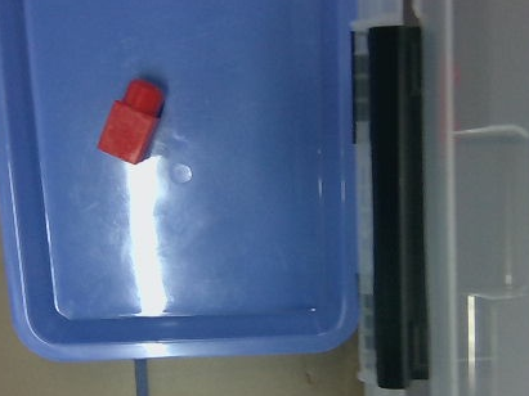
Along whichever side is longest, how long is the small red block at pixel (133, 120)? (Unit: centimeters)
=> Somewhere around 5.8 centimetres.
How wide does the small red block at pixel (133, 120) measure? (Unit: centimeters)
=> About 3.2 centimetres across.
